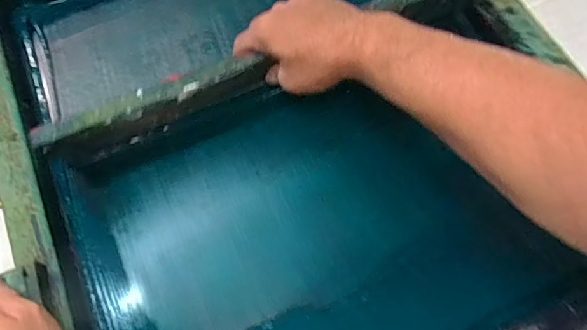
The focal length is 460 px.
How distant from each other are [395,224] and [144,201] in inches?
10.77

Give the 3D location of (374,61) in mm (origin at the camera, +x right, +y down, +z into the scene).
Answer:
(65, -84, 373)

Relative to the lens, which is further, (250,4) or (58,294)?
(250,4)

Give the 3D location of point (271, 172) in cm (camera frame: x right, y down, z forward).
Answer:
(-2.6, 0.8, 51.3)

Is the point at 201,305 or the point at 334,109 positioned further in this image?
the point at 334,109

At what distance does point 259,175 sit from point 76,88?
256 mm

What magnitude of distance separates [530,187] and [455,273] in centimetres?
18.6

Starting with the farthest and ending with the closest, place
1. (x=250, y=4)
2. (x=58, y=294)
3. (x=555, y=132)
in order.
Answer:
(x=250, y=4), (x=58, y=294), (x=555, y=132)

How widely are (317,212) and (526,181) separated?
9.03 inches

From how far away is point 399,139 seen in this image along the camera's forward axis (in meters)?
0.51

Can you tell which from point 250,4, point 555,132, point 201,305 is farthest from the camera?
point 250,4

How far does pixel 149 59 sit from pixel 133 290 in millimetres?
285

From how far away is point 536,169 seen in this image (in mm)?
305

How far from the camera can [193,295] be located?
0.46m

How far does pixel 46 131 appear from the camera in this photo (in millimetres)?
409

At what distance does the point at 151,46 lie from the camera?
57.7 centimetres

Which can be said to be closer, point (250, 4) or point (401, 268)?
point (401, 268)

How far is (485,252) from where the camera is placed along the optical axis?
1.551ft

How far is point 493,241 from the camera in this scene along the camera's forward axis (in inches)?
18.65

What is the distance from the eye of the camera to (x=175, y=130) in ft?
1.67

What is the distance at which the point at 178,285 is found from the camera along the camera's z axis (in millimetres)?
466

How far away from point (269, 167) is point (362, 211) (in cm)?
11.2

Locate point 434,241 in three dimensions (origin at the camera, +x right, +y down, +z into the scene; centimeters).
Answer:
(14.5, 7.9, 48.6)
